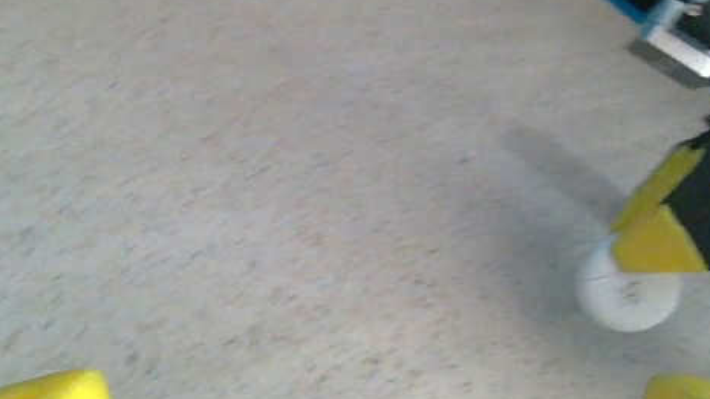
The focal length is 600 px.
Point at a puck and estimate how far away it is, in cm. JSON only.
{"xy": [626, 288], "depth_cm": 28.9}
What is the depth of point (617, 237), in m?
0.29
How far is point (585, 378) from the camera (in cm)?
32.5
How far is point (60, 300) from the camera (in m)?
0.27
